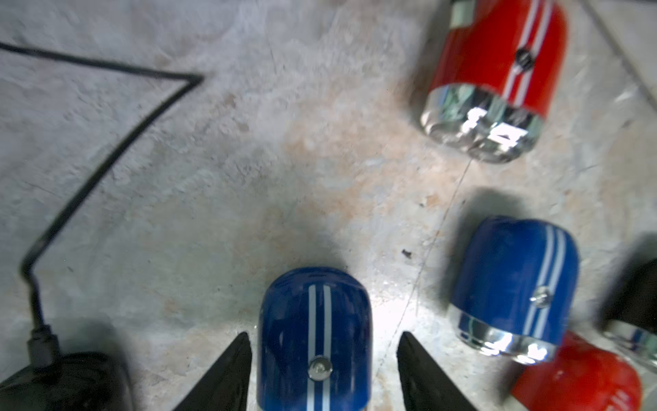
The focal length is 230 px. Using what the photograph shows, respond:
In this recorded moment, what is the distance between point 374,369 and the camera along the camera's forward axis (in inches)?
5.49

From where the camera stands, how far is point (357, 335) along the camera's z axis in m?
0.097

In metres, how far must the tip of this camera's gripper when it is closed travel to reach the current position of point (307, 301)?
0.016

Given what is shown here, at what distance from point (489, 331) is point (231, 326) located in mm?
131

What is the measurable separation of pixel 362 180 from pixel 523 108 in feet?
0.246

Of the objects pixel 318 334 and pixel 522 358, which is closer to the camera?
pixel 318 334

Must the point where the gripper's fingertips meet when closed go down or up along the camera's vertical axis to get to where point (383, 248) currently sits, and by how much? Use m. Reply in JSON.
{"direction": "up", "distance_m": 0.030}

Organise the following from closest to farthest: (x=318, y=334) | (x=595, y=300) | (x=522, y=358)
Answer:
(x=318, y=334)
(x=522, y=358)
(x=595, y=300)

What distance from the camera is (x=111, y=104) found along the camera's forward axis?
0.354ft

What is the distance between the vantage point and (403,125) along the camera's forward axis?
127 mm

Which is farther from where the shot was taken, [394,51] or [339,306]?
[394,51]

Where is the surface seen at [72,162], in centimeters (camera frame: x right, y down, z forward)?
(-11.8, -2.1, 10.8)

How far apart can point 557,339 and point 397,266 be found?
0.080 m

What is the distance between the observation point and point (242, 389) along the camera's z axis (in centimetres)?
8.4

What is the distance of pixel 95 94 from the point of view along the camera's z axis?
0.350 ft

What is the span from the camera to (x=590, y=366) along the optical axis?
4.97 inches

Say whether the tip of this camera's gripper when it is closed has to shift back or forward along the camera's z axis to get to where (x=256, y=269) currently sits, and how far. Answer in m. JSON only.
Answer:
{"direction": "forward", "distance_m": 0.028}

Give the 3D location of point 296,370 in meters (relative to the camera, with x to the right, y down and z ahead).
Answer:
(-0.010, 0.058, 0.088)

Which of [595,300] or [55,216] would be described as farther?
[595,300]

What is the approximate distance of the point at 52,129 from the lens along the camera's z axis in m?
0.106

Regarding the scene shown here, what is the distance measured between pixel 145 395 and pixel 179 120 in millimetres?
135

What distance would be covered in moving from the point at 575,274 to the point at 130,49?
0.778 feet

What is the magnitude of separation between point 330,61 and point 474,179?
0.103m

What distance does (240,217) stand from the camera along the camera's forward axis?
0.394 feet

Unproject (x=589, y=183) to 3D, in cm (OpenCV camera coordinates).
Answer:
(17.1, -1.6, 14.8)

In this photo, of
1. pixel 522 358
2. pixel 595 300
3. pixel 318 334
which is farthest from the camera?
pixel 595 300

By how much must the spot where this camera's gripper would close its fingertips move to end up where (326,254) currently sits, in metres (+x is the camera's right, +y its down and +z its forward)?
(0.001, -0.027, 0.032)
